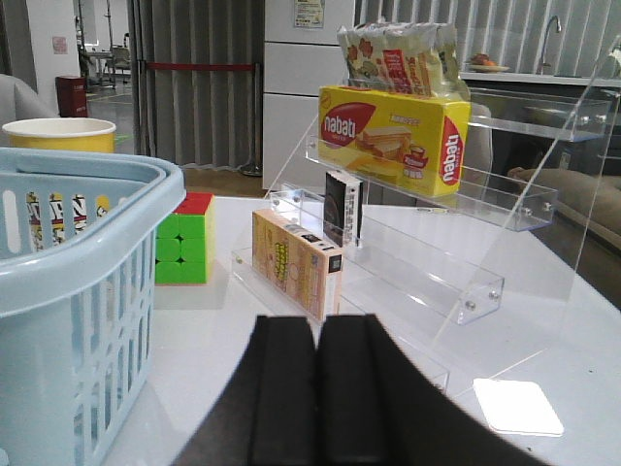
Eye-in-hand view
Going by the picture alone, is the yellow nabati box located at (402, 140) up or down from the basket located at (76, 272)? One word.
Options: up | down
up
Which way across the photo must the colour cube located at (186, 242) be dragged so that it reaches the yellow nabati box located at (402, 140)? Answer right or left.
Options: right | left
right
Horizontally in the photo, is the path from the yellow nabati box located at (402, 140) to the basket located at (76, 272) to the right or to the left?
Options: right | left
left
